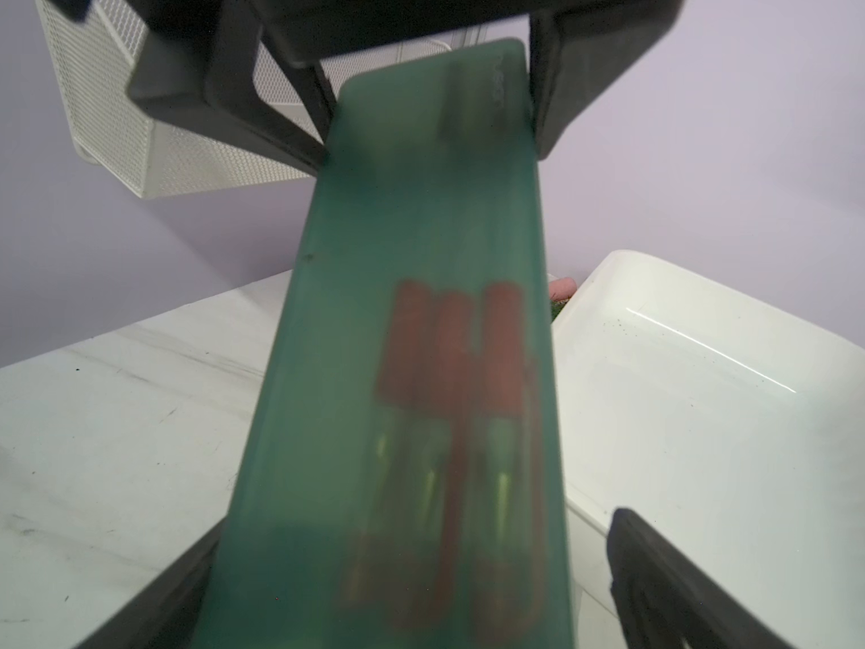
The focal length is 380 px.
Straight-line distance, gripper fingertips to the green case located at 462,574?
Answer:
Roughly 2.9 cm
